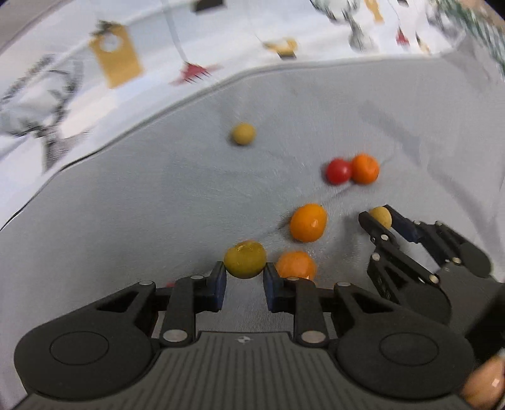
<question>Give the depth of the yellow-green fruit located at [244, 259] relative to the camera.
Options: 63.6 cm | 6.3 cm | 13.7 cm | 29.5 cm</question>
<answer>13.7 cm</answer>
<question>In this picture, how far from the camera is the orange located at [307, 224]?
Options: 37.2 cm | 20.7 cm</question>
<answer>20.7 cm</answer>
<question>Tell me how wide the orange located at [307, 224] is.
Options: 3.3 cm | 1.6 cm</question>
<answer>3.3 cm</answer>
